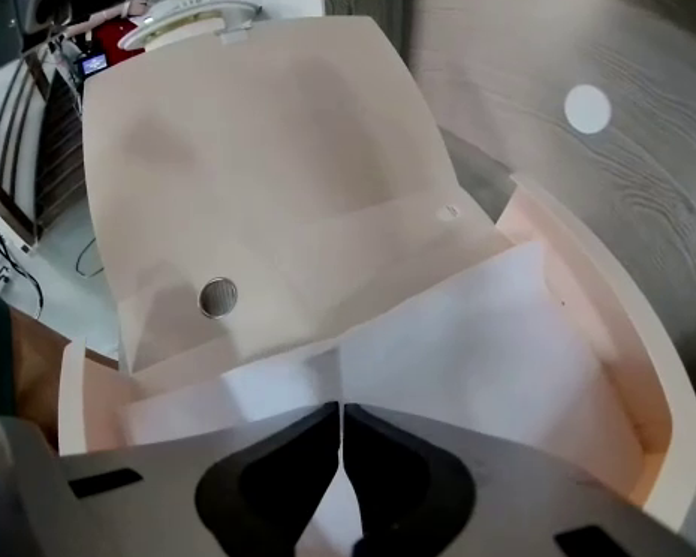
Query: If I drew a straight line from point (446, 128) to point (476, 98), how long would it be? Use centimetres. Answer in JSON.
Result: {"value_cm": 7.6}
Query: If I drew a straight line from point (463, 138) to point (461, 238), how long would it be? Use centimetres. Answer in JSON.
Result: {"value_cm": 22.8}
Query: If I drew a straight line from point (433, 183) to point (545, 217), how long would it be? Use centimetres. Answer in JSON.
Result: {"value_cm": 11.1}
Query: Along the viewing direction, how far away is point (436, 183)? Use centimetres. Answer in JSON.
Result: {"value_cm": 21.9}
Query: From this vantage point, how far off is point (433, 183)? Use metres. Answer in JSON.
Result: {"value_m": 0.218}
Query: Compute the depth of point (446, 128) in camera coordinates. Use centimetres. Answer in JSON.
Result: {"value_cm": 32.0}
